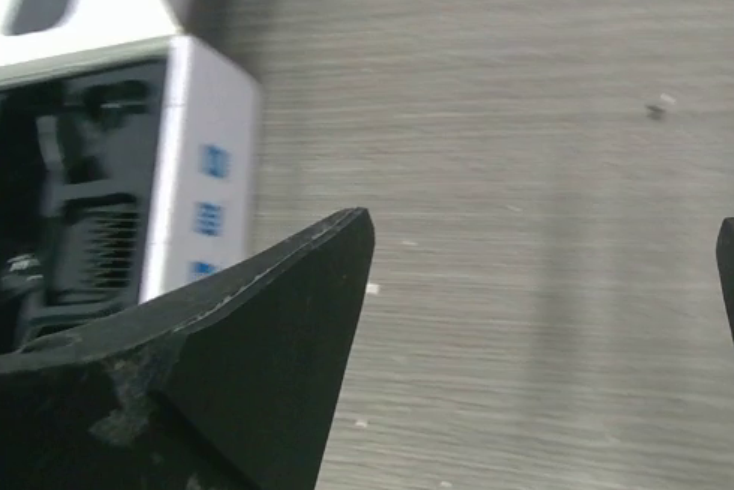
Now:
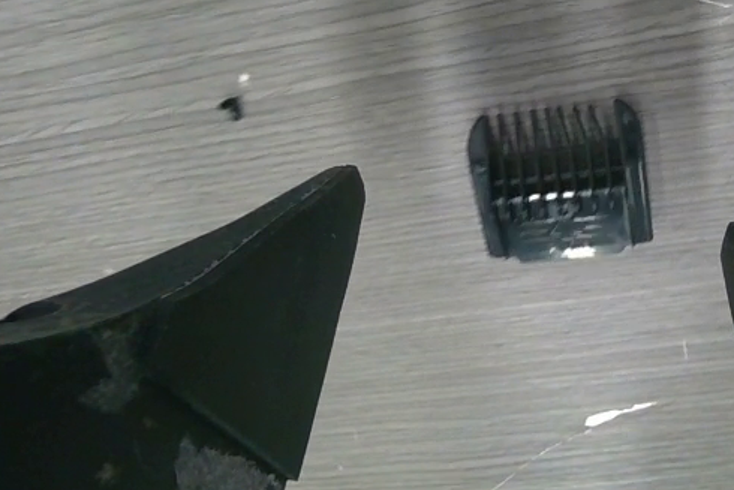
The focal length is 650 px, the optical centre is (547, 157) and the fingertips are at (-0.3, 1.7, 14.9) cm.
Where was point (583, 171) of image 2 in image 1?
out of view
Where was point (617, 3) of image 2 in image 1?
out of view
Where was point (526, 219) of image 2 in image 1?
out of view
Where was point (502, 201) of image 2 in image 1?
out of view
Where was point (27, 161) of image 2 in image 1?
[508, 127]
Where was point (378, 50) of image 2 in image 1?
out of view
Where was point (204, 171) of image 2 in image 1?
[617, 150]
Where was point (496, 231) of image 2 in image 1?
out of view
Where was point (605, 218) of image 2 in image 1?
out of view
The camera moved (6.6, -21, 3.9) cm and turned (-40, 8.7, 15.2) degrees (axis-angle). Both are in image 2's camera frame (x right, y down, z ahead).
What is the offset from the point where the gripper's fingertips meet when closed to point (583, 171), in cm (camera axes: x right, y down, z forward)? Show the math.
In image 1: out of view, so can't triangulate
Depth by eye ~ 18.2 cm
Right of the camera = (x - centre x) * depth / focal length = (583 - 547) * 18.2 / 650 = 1.0 cm
Down from the camera = (y - centre y) * depth / focal length = (171 - 157) * 18.2 / 650 = 0.4 cm
From the fingertips = (right, down, depth) - fingertips = (1.0, 0.4, 18.2) - (-0.3, 1.7, 14.9) = (1.3, -1.3, 3.3) cm
Between the fingers? no
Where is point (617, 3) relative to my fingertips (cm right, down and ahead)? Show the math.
In image 1: out of view, so can't triangulate
Depth by eye ~ 17.0 cm
Right of the camera = (x - centre x) * depth / focal length = (617 - 547) * 17.0 / 650 = 1.8 cm
Down from the camera = (y - centre y) * depth / focal length = (3 - 157) * 17.0 / 650 = -4.0 cm
From the fingertips = (right, down, depth) - fingertips = (1.8, -4.0, 17.0) - (-0.3, 1.7, 14.9) = (2.1, -5.7, 2.1) cm
Between the fingers? no
